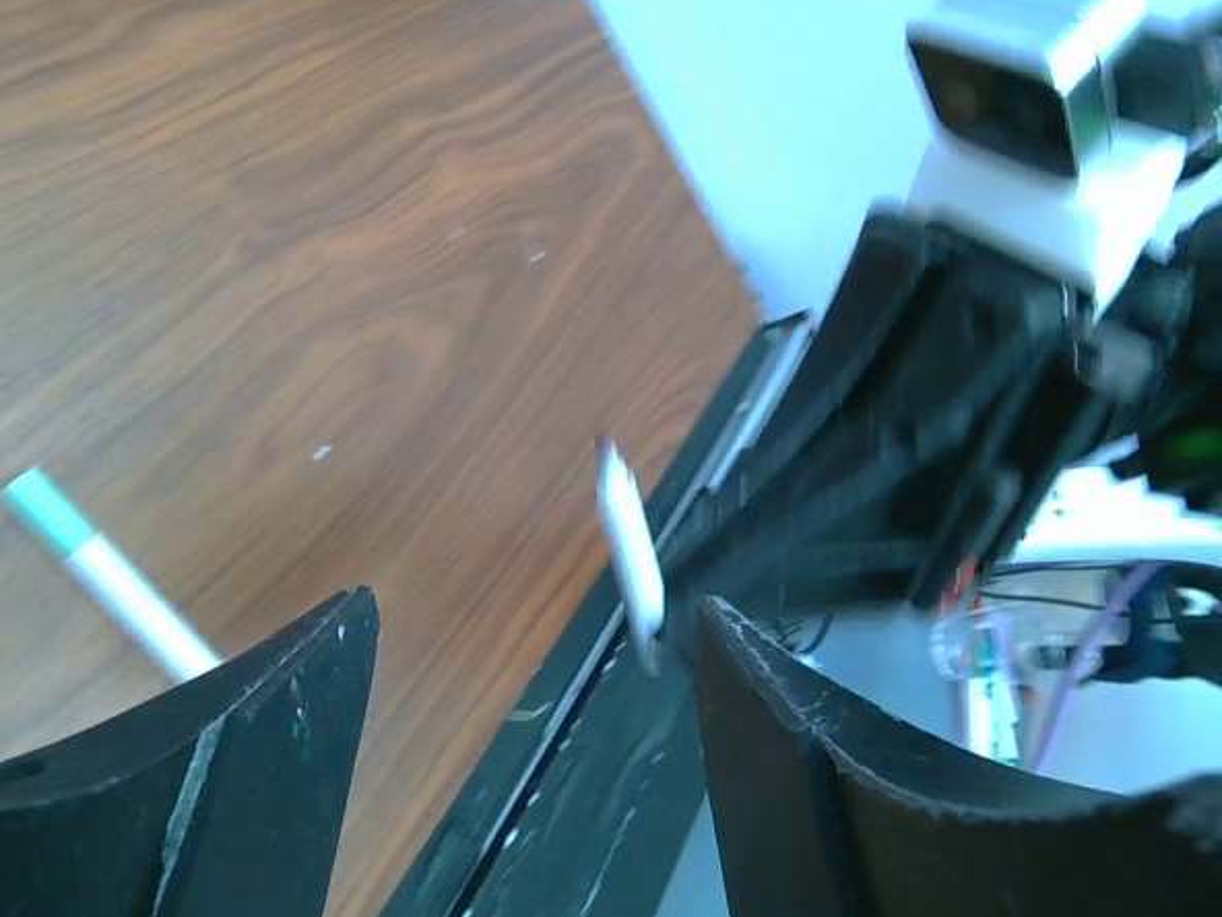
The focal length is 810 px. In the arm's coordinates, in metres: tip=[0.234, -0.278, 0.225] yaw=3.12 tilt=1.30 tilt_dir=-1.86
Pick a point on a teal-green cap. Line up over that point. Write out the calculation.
Teal-green cap: at (31, 498)
Where the gripper would land: (142, 687)
Error right in the picture ≈ -0.048 m
Error up in the picture ≈ 0.059 m
Picture right, in the arm's axes = (cos(yaw), sin(yaw)) = (cos(3.12), sin(3.12)) = (-1.000, 0.022)
Picture up, in the arm's axes = (-sin(yaw), cos(yaw)) = (-0.022, -1.000)
Move = error right · picture right + error up · picture up = -0.048 · (-1.000, 0.022) + 0.059 · (-0.022, -1.000) = (0.047, -0.060) m
Target = tip + move = (0.234, -0.278) + (0.047, -0.060) = (0.281, -0.338) m
Distance to move = √(0.047² + (-0.060)²) = 0.076 m
Already lined up (within 0.02 m)? 0.076 ≥ 0.02, so no
